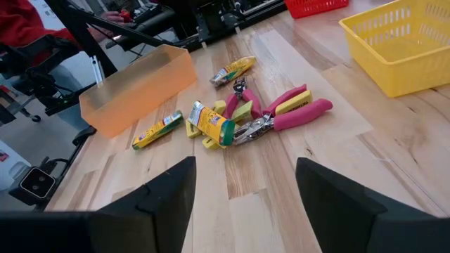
If this photo were printed on thin paper and viewed from the front, which side would the smooth yellow eraser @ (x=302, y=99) be on, right or left?

Right

Viewing the camera frame correctly, on which side of the gripper is the smooth yellow eraser, right or left?

Right

